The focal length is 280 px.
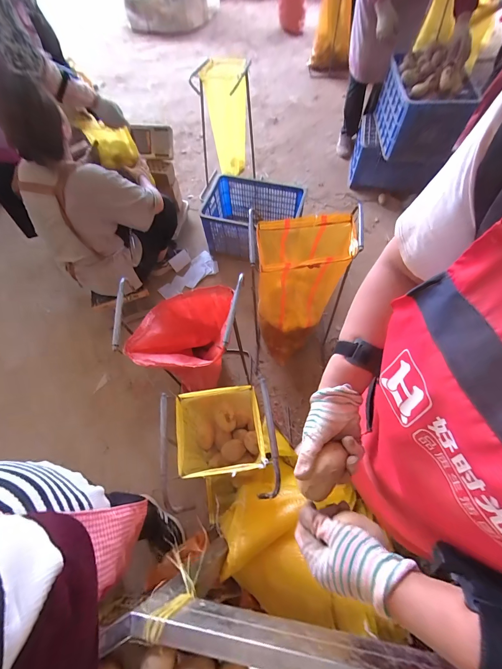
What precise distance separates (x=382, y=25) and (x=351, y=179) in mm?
632

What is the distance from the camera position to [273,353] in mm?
1394

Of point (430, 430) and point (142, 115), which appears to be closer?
point (430, 430)

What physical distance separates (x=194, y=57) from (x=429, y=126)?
171.8cm

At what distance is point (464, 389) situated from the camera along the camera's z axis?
0.703ft

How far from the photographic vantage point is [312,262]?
2.650 ft

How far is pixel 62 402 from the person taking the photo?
130.0cm

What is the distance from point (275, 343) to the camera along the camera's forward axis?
1362 millimetres

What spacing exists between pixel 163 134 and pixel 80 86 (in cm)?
43.4

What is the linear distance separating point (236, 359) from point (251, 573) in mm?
806

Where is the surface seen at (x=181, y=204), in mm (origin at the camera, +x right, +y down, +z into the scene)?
(-385, -722, 1581)

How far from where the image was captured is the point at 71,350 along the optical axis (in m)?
1.40

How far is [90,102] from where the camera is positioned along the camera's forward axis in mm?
1028

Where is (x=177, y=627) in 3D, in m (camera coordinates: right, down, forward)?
(-0.103, 0.412, 0.400)

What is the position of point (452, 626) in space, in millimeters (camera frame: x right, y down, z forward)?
(179, 260, 253)

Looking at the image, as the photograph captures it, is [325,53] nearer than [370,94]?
No

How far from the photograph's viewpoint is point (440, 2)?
156.2cm

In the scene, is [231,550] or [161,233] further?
[161,233]

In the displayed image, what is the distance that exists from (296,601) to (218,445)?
0.43 metres

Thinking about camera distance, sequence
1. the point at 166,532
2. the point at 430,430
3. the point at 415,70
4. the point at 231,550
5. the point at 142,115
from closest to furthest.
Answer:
1. the point at 430,430
2. the point at 231,550
3. the point at 166,532
4. the point at 415,70
5. the point at 142,115

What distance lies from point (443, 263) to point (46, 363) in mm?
1644

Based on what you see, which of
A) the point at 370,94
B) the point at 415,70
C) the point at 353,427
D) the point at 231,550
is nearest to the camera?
the point at 353,427

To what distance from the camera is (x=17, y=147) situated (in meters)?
0.84
